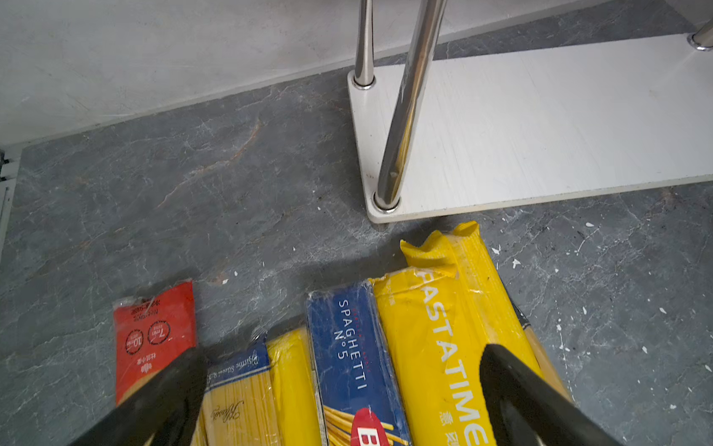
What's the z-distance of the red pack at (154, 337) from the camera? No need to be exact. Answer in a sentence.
That's 0.28 metres.
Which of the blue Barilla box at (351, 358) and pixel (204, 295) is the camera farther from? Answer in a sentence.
That's pixel (204, 295).
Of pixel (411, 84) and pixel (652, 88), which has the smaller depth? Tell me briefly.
Pixel (411, 84), it seems.
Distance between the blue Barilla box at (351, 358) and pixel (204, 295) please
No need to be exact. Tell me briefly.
Best guess: 0.19 metres.
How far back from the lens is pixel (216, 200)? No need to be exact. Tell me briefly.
0.37 metres, roughly.
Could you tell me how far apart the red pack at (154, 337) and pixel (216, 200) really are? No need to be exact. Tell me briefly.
Roughly 0.16 metres in a straight line.
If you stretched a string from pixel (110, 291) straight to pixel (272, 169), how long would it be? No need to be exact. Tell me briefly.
Around 0.23 metres, point to point.
